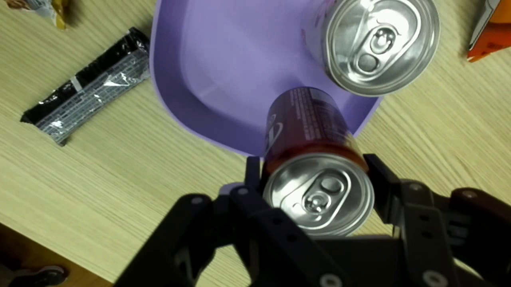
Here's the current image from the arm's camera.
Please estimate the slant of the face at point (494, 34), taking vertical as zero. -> ~32°
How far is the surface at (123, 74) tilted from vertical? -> ~83°
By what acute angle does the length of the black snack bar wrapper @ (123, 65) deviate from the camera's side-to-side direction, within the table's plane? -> ~33°
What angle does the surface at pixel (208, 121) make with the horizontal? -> ~67°
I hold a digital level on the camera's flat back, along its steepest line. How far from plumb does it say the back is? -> ~63°
